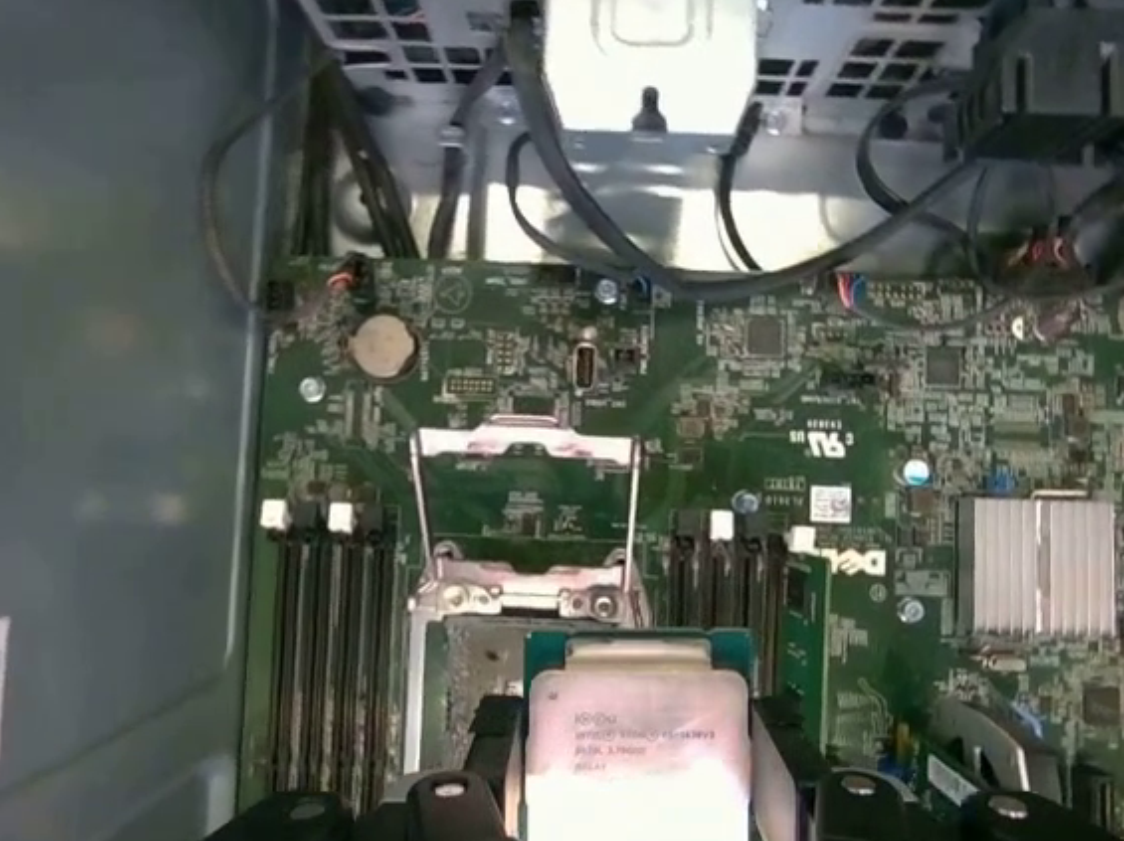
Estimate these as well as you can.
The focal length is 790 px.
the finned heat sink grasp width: 5 centimetres
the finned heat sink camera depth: 24 centimetres
